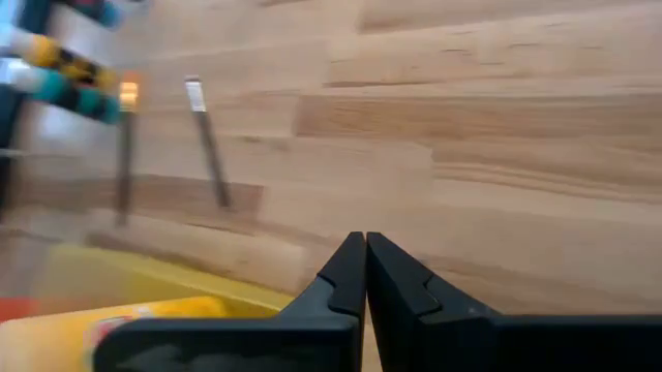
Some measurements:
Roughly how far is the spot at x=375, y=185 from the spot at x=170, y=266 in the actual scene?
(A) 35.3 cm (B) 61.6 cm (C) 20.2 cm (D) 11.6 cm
(C)
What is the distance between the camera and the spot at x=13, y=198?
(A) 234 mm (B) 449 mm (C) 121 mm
(B)
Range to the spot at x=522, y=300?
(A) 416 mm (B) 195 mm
(B)
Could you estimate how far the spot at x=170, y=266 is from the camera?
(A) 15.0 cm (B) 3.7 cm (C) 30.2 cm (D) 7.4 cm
(C)
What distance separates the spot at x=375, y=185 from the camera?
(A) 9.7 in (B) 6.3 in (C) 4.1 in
(A)
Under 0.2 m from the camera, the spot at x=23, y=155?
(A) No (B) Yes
(A)
